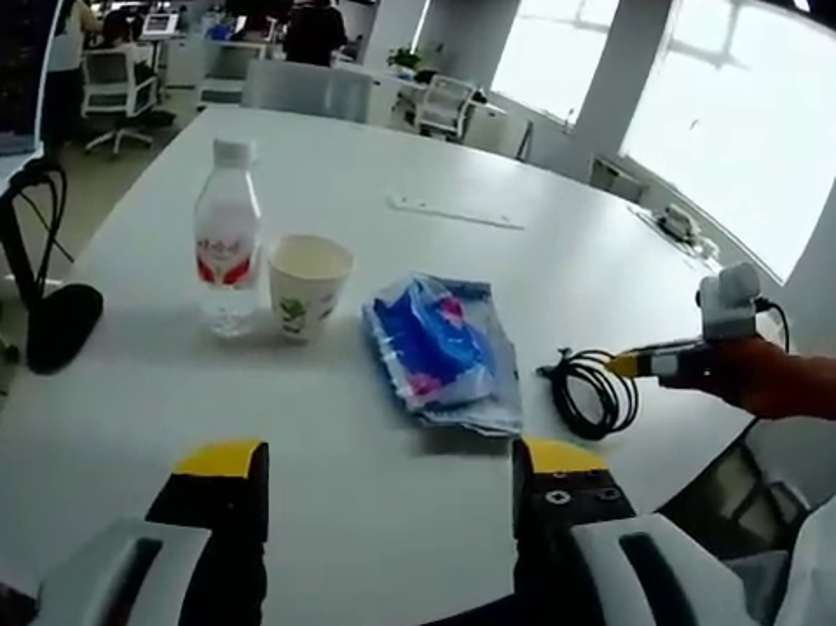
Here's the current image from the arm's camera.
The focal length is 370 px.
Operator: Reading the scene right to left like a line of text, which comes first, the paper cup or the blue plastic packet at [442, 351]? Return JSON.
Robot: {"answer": "the blue plastic packet"}
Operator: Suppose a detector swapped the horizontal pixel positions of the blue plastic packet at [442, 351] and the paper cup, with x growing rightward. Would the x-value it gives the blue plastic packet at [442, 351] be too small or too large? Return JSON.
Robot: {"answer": "too small"}
